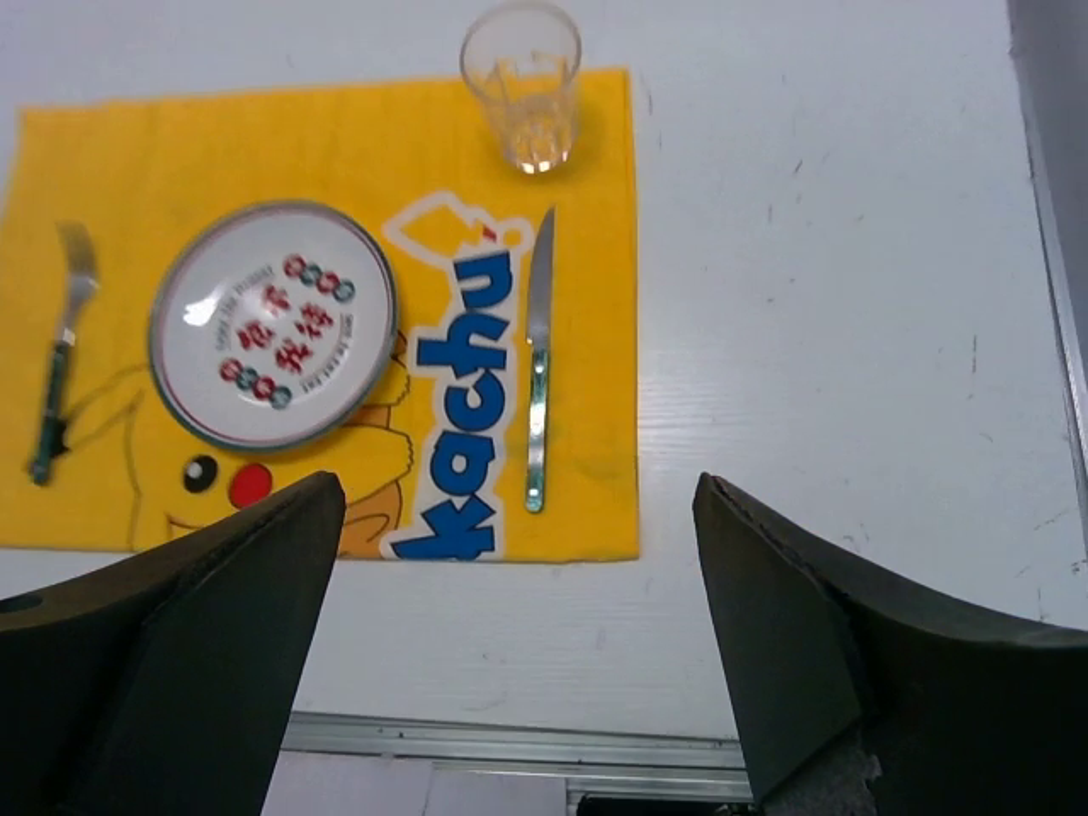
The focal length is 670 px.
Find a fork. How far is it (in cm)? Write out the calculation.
Position in the image: (73, 233)
Opposite edges: (54, 457), (82, 225)
Size in pixels = √((82 − 54)² + (457 − 225)²) = 234 px
Real size ≈ 20.0 cm
Distance = focal length × real size ÷ size in pixels = 670 × 20.0 ÷ 234 = 57.3 cm
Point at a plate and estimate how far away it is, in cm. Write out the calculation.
Position in the image: (274, 318)
Opposite edges: (272, 203), (272, 449)
Size in pixels = 449 − 203 = 246 px
Real size ≈ 19.8 cm
Distance = focal length × real size ÷ size in pixels = 670 × 19.8 ÷ 246 = 53.9 cm
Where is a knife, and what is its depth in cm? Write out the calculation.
Position in the image: (538, 335)
Opposite edges: (531, 510), (543, 220)
Size in pixels = √((543 − 531)² + (510 − 220)²) = 290 px
Real size ≈ 22.3 cm
Distance = focal length × real size ÷ size in pixels = 670 × 22.3 ÷ 290 = 51.5 cm
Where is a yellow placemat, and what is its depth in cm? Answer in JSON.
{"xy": [402, 157], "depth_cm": 54.1}
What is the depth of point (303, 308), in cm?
52.0
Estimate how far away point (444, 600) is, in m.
0.464
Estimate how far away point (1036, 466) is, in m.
0.439
